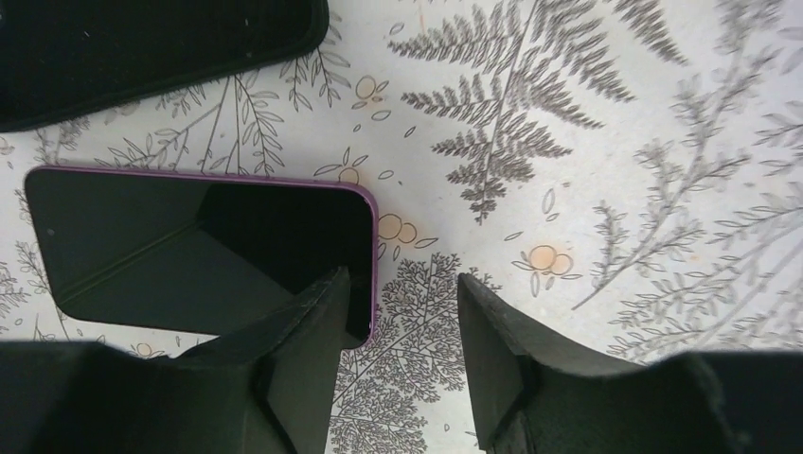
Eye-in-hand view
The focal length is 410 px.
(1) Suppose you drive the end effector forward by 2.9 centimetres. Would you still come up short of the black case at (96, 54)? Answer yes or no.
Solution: Yes
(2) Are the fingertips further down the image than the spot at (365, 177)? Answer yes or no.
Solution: Yes
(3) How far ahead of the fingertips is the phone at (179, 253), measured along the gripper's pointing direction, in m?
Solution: About 0.020 metres
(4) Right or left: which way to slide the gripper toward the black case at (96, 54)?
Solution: Left
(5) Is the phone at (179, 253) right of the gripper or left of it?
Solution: Left
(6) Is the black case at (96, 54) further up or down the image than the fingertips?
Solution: Up
